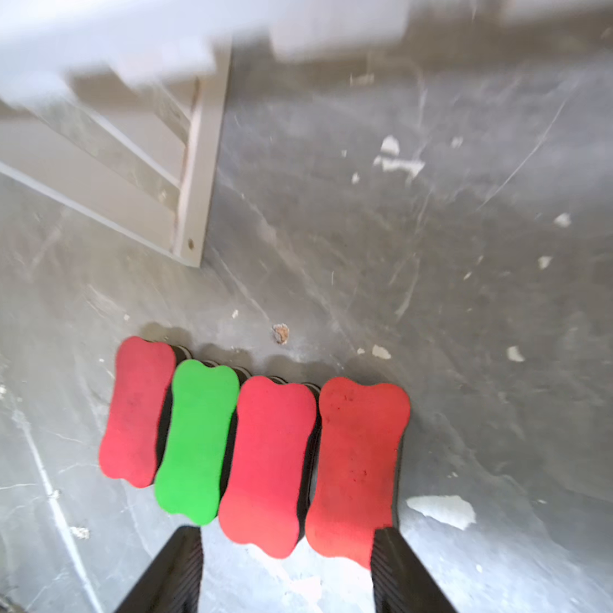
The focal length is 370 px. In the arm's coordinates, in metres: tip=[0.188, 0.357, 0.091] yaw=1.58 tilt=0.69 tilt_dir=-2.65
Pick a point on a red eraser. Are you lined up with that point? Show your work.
Red eraser: pixel (362, 413)
Spot straight below the gripper: (334, 488)
Error right in the picture ≈ 0.011 m
Error up in the picture ≈ 0.029 m
Picture right, in the arm's axes = (cos(yaw), sin(yaw)) = (cos(1.58), sin(1.58)) = (-0.009, 1.000)
Picture up, in the arm's axes = (-sin(yaw), cos(yaw)) = (-1.000, -0.009)
Move = error right × picture right + error up × picture up = 0.011 × (-0.009, 1.000) + 0.029 × (-1.000, -0.009) = (-0.029, 0.011) m
Goal = tip + move = (0.188, 0.357) + (-0.029, 0.011) = (0.159, 0.368) m
Distance to move = √((-0.029)² + 0.011²) = 0.031 m
Lined up (within 0.02 m)? 0.031 ≥ 0.02, so no
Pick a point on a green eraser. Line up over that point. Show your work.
Green eraser: pixel (203, 385)
Spot straight below the gripper: (334, 488)
Error right in the picture ≈ -0.063 m
Error up in the picture ≈ 0.038 m
Picture right, in the arm's axes = (cos(yaw), sin(yaw)) = (cos(1.58), sin(1.58)) = (-0.009, 1.000)
Picture up, in the arm's axes = (-sin(yaw), cos(yaw)) = (-1.000, -0.009)
Move = error right × picture right + error up × picture up = -0.063 × (-0.009, 1.000) + 0.038 × (-1.000, -0.009) = (-0.037, -0.063) m
Goal = tip + move = (0.188, 0.357) + (-0.037, -0.063) = (0.151, 0.294) m
Distance to move = √((-0.037)² + (-0.063)²) = 0.073 m
Lined up to begin with (within 0.02 m)? 0.073 ≥ 0.02, so no
